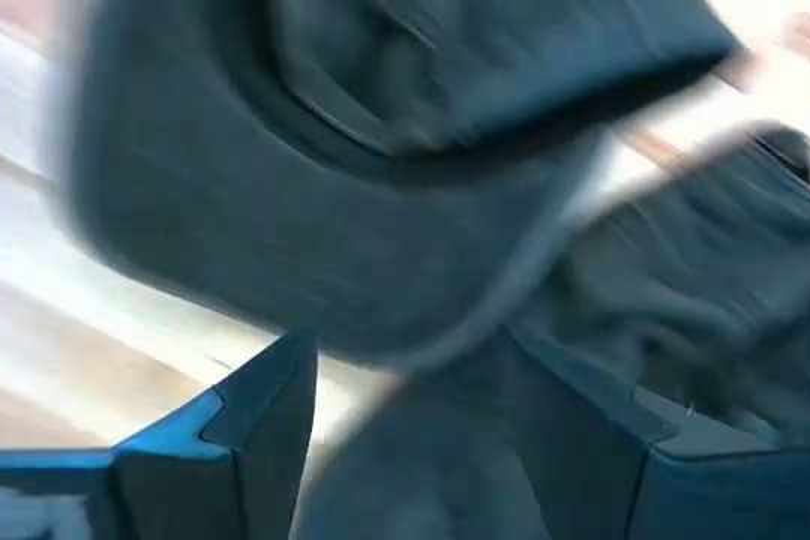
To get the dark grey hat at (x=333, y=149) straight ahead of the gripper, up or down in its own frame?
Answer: up
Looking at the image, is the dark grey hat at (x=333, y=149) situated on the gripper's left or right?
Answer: left
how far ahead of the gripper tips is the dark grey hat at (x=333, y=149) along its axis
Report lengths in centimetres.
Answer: 10.9 centimetres
